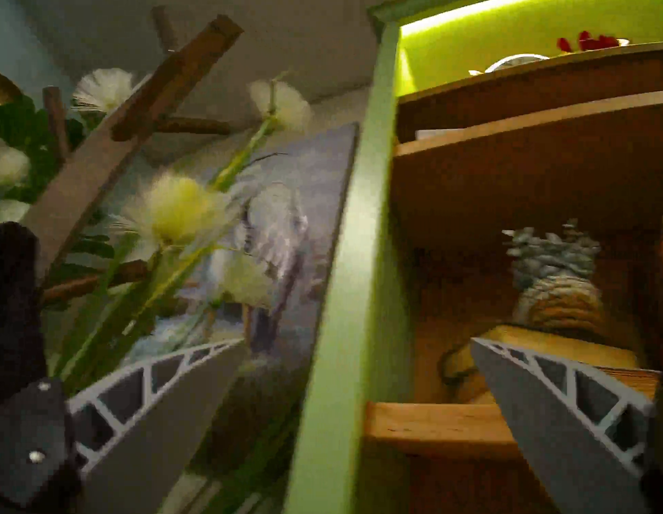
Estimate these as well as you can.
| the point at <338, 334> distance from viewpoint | 0.328 meters |
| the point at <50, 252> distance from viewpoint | 0.340 meters |
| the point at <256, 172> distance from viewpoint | 1.173 meters |
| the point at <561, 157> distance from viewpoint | 0.433 meters |
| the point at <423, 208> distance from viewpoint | 0.584 meters |
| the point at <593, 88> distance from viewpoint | 0.472 meters |
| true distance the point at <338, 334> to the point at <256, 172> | 0.963 meters |
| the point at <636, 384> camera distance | 0.261 meters |
